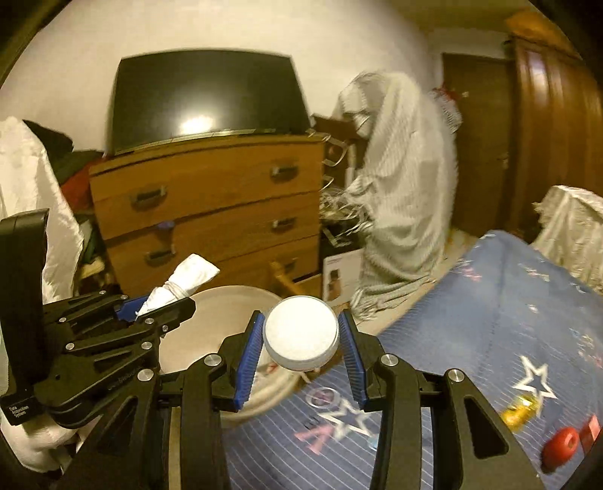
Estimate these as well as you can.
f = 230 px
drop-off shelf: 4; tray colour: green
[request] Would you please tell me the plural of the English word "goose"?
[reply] Geese
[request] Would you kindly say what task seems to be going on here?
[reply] Gripping and moving a round white object
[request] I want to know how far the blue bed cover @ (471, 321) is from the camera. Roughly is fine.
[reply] 388 millimetres.
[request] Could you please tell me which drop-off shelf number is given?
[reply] 4
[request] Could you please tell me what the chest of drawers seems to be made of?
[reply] Wood
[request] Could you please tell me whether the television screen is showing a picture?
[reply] No, it looks dark.
